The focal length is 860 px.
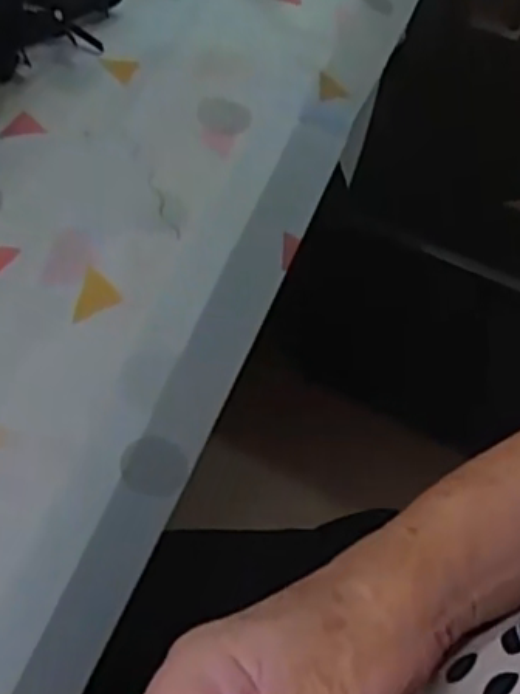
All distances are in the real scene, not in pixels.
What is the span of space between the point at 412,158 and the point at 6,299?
76.8cm

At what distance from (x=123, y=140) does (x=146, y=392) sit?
6.92 inches

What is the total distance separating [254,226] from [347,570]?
9.15 inches

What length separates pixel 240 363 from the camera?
42.0 cm

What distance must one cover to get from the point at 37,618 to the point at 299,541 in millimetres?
189

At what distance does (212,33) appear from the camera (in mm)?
560

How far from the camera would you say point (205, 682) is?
0.877ft

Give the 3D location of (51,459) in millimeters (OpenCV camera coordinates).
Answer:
(-88, 48, 378)

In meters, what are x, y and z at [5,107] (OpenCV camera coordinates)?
(-0.152, -0.144, 0.536)

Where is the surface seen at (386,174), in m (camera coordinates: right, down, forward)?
(0.163, -0.223, 1.100)

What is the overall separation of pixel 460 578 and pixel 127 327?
7.80 inches

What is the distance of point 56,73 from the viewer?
0.563 metres

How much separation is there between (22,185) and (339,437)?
623 millimetres

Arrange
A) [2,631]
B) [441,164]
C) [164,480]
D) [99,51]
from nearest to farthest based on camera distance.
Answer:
[2,631], [164,480], [99,51], [441,164]

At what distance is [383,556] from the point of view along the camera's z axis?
28.7 centimetres

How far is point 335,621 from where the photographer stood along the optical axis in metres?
0.270

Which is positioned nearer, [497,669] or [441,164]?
[497,669]

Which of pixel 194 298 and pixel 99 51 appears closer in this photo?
pixel 194 298

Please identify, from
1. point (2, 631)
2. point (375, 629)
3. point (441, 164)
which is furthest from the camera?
point (441, 164)

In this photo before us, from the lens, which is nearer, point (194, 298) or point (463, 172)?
point (194, 298)

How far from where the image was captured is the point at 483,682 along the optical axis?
293 mm

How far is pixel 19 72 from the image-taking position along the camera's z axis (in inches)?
22.02

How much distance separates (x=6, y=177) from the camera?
19.37 inches
